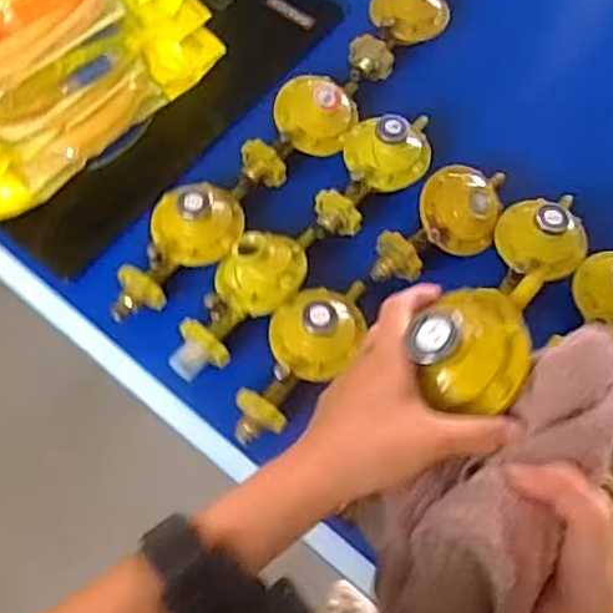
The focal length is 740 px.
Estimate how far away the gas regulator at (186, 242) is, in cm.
67.0
